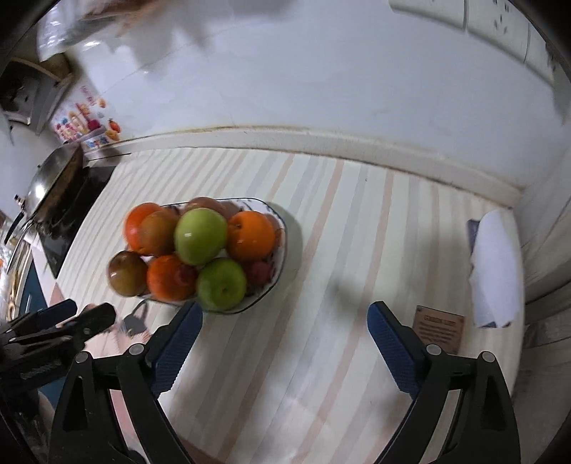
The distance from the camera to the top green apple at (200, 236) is 19.8 cm.
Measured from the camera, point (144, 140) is 46.2 cm away.
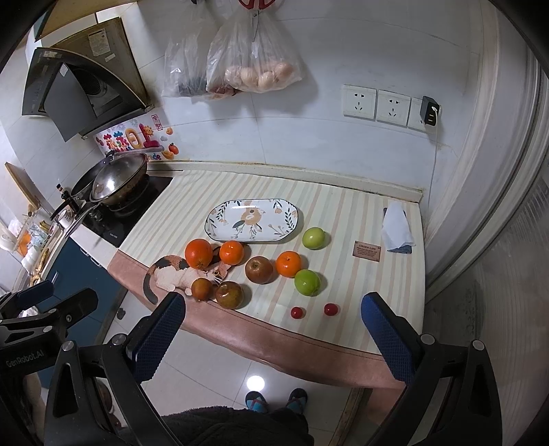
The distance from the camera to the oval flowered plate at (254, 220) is 62.2 cm.
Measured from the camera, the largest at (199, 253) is 50.7 cm away.
